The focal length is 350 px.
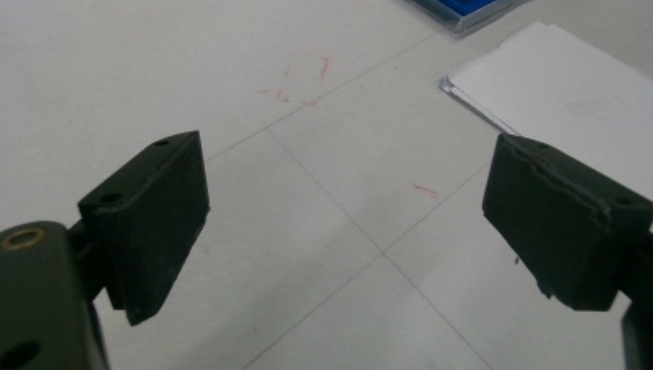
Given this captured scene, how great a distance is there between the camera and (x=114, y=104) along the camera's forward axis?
19.6 cm

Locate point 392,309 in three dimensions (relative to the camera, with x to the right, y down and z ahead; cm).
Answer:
(2.7, 5.2, 14.7)

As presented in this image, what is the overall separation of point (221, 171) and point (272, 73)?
7.5 centimetres

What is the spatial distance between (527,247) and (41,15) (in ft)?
1.019

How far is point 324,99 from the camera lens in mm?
208

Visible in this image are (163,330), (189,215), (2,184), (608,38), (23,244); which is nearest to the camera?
(23,244)

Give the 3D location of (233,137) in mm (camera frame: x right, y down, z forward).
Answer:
(-50, -26, 190)

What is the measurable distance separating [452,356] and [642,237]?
3.73 inches

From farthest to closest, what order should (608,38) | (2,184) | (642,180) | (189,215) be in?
(608,38), (642,180), (2,184), (189,215)

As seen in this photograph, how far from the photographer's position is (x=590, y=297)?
0.071 meters

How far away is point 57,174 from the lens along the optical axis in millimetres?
171

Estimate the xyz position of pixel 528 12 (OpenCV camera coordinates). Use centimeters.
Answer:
(15.3, -13.1, 26.7)

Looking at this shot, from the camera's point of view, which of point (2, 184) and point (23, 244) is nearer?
point (23, 244)

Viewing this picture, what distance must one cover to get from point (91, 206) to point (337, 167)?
0.129m

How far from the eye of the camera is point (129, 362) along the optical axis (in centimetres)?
13.1

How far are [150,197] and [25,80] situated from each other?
201 mm

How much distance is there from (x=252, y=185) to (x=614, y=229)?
0.142 m

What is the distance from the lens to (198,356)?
0.437 feet

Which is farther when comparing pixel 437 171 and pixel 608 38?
pixel 608 38

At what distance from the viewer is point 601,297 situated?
0.071 m

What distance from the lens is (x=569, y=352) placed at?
142 mm

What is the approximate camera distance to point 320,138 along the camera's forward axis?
192 mm

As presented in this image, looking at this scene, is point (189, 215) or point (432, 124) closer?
point (189, 215)
